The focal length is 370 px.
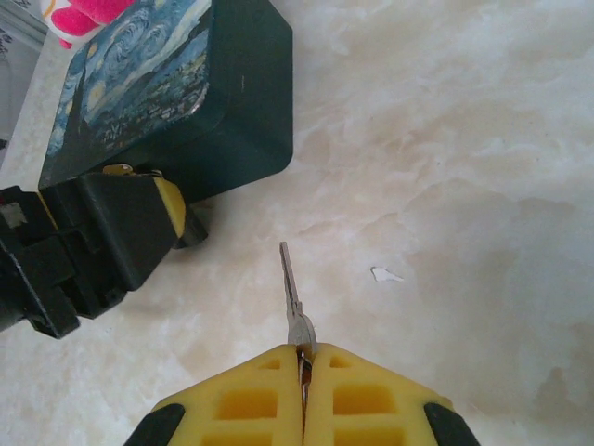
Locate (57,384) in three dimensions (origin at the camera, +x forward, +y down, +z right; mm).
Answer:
(310, 135, -206)

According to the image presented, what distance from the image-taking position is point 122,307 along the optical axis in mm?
288

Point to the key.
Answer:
(291, 287)

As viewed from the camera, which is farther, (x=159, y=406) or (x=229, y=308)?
(x=229, y=308)

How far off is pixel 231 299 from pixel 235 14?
0.539 ft

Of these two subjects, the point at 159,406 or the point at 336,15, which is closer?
the point at 159,406

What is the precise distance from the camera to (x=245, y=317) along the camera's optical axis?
214 millimetres

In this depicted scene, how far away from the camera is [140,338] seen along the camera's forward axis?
0.26 meters

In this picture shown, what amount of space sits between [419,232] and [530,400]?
7.7 cm

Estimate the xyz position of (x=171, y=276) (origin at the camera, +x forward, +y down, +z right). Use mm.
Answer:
(264, 36, -91)

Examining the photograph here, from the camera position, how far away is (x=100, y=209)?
17.4cm

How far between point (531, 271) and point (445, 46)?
0.402 ft

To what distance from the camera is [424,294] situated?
6.31 inches

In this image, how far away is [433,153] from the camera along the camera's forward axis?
0.580 ft

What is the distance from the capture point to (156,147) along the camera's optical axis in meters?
0.19

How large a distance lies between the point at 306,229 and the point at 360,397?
139 millimetres

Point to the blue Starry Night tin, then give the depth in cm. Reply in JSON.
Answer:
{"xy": [242, 103], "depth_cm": 18.9}

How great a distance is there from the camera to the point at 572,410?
122 mm

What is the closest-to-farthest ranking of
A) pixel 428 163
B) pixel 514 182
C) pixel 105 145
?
1. pixel 514 182
2. pixel 428 163
3. pixel 105 145
